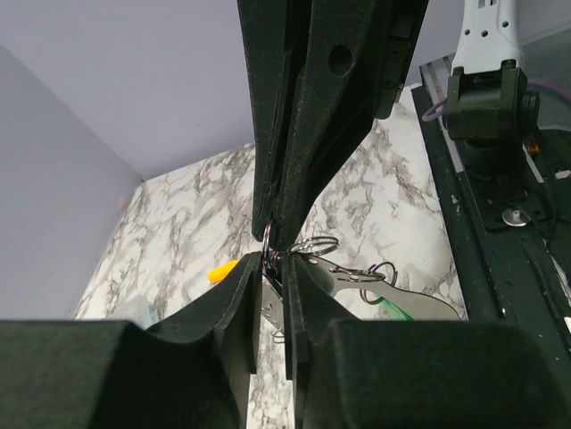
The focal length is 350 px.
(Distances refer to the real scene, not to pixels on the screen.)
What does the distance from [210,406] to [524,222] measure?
0.43m

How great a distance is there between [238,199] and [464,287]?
427 mm

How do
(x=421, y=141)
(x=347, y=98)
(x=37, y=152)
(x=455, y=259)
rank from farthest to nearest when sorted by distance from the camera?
(x=37, y=152)
(x=421, y=141)
(x=455, y=259)
(x=347, y=98)

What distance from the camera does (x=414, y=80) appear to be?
0.67 meters

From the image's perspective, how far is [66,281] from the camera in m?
0.71

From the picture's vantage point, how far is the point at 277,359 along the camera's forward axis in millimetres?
432

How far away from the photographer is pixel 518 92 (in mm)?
342

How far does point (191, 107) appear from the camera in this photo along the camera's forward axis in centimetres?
77.9

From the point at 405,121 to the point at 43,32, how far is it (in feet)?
2.34

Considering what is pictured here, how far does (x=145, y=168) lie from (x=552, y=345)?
0.91 m

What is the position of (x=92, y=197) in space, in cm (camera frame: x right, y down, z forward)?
(-45.5, -4.8, 80.6)

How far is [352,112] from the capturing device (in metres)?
0.15

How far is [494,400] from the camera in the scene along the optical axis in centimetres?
3.0

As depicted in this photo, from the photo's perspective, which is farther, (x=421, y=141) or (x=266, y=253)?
(x=421, y=141)

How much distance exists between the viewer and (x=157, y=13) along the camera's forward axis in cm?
63.5

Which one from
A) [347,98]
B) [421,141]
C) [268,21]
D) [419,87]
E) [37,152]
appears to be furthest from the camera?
[37,152]

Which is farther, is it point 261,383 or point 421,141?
point 421,141

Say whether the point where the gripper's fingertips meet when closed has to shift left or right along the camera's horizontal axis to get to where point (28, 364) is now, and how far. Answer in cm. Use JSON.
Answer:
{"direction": "left", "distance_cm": 1.7}

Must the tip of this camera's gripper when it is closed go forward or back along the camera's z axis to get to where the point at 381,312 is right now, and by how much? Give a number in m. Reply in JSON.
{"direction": "forward", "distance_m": 0.262}

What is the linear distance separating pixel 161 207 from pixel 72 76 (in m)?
0.33

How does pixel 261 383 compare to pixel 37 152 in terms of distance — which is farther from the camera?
pixel 37 152

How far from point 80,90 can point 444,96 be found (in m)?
0.75

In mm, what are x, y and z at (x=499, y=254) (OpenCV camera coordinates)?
(238, 40, 391)

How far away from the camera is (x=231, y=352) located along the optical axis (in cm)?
8.7

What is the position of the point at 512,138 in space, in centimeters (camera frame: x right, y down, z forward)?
(23.6, -8.5, 36.5)

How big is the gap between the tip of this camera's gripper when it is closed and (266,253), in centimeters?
0.5

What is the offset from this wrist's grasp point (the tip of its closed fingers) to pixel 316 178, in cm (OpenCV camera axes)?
(1.9, -3.7, 0.8)
